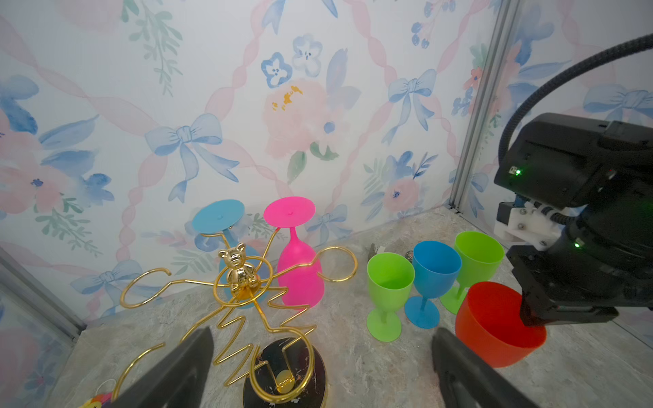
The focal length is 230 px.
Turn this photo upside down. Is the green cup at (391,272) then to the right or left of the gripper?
left
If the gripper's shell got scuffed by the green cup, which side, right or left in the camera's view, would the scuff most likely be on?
right
